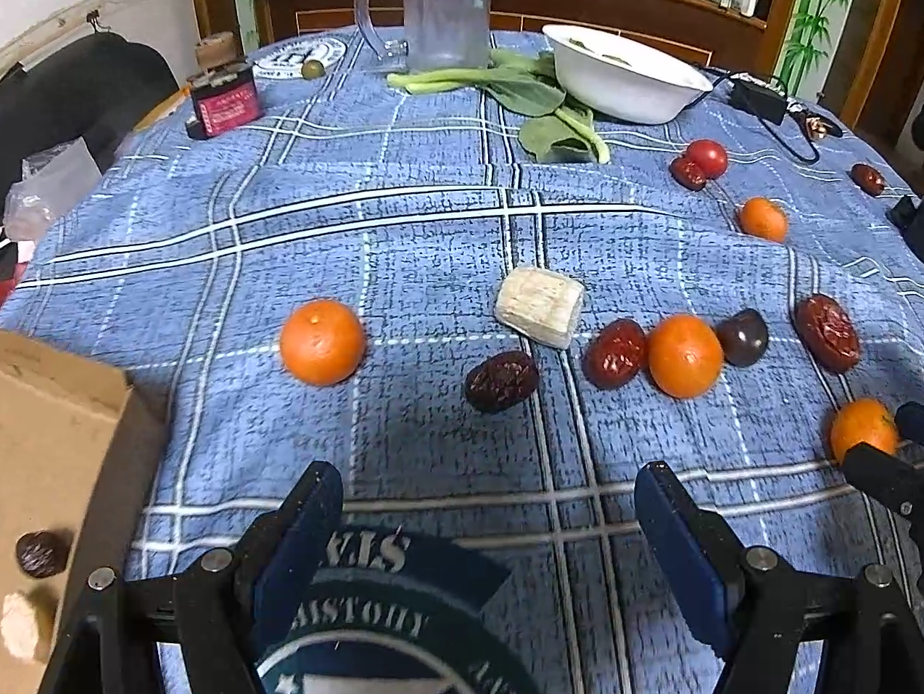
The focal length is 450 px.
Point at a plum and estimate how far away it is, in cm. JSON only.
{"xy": [742, 336], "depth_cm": 17.4}
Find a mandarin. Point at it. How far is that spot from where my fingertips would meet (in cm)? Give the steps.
Where the fingertips would meet: at (489, 461), depth ≈ 13.1 cm
Mandarin: at (323, 341), depth ≈ 15.4 cm
Ahead = object depth - fingertip depth = 15.4 - 13.1 = 2.3 cm
Right of the fingertips ≈ -6.0 cm
Down from the fingertips ≈ -3.6 cm
Total distance = sqrt(ahead^2 + right^2 + down^2) = sqrt(2.3^2 + (-6.0)^2 + (-3.6)^2) = 7.4 cm
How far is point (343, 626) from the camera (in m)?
0.115
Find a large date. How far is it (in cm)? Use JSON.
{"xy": [827, 332], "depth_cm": 18.0}
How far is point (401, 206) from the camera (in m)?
0.202
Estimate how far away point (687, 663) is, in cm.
10.9
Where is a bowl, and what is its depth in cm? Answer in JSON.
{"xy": [626, 75], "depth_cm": 27.2}
